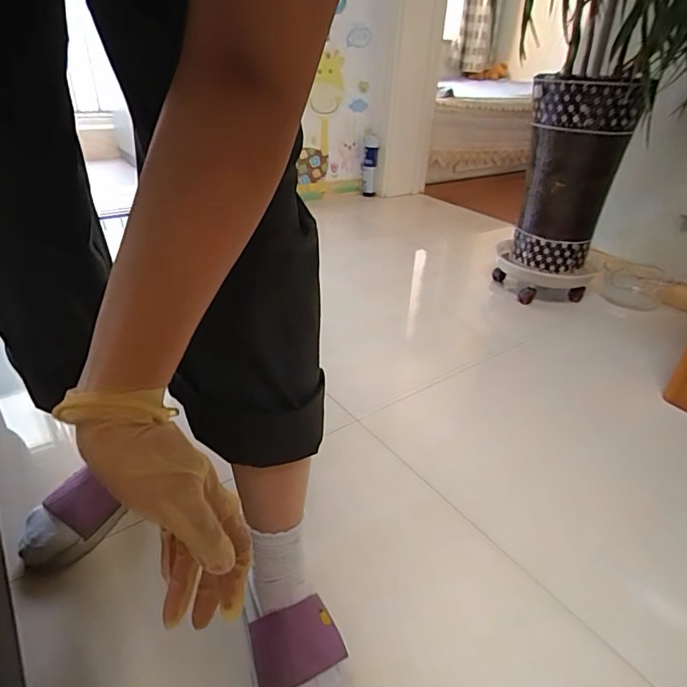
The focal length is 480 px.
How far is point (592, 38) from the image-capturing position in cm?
120.8

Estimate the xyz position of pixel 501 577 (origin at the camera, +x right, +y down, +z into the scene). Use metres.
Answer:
(0.218, 0.324, 0.661)

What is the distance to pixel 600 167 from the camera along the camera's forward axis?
1345mm

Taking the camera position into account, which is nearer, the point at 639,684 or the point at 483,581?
the point at 639,684

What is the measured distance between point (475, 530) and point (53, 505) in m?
0.621

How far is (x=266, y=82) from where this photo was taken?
0.945 ft

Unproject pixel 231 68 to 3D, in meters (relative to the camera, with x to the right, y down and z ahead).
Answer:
(-0.066, -0.164, 0.284)

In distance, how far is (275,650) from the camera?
52.6 centimetres

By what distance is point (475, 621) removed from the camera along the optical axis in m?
0.616

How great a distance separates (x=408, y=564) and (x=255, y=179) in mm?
623

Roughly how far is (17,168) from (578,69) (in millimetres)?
1354

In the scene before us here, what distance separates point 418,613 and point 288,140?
62.9 cm

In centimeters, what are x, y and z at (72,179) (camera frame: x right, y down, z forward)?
(-27.3, -16.6, 48.1)

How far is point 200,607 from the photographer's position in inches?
12.51

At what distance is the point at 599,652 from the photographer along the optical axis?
561 millimetres

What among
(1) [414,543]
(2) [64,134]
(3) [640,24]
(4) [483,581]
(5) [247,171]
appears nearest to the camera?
(5) [247,171]

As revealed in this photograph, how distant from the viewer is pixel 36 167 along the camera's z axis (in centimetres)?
44.6

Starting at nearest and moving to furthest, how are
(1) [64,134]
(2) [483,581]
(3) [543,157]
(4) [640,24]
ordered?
(1) [64,134] < (2) [483,581] < (4) [640,24] < (3) [543,157]

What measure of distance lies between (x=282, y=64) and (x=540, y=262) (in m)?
1.285

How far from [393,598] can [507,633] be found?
16.3 centimetres

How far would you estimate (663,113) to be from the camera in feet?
4.031

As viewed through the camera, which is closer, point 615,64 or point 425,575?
point 425,575

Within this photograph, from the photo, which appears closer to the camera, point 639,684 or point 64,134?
point 64,134
